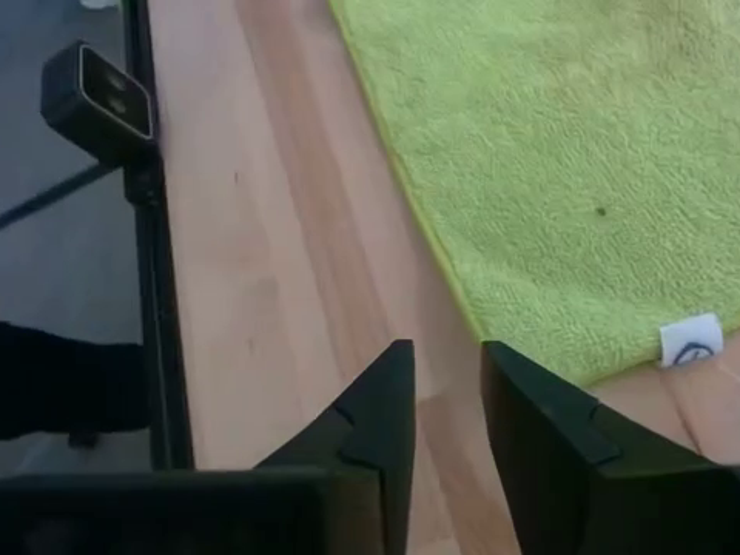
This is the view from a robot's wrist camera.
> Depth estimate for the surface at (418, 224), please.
0.216 meters
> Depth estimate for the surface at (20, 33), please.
2.189 meters
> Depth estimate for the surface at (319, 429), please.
0.067 meters
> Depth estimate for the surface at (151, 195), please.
0.284 meters
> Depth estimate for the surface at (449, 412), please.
0.184 meters
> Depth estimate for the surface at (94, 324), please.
1.411 meters
